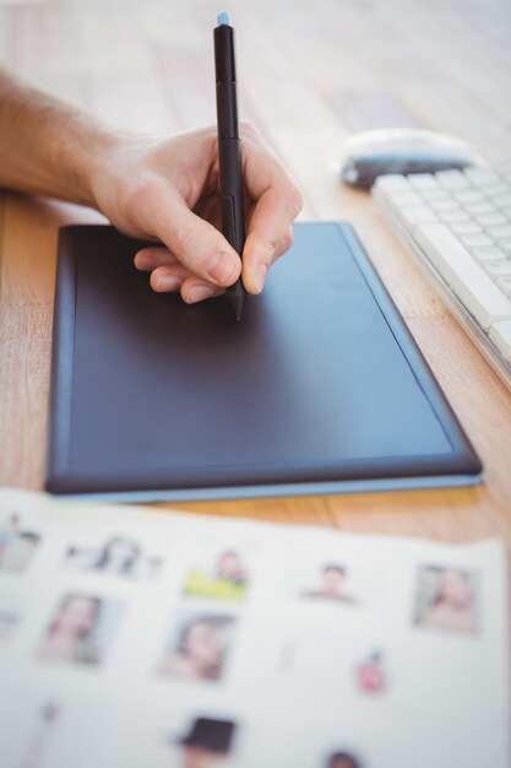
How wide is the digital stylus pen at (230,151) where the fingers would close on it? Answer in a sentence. Edge to edge, the digital stylus pen at (230,151) spans 0.4 inches.
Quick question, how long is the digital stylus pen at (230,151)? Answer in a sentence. The actual length of the digital stylus pen at (230,151) is close to 6.2 inches.
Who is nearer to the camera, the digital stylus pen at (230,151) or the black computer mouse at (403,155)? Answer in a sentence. Out of the digital stylus pen at (230,151) and the black computer mouse at (403,155), closest to the camera is the digital stylus pen.
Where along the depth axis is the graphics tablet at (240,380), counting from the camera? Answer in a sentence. The z-distance from the camera to the graphics tablet at (240,380) is 22.9 inches.
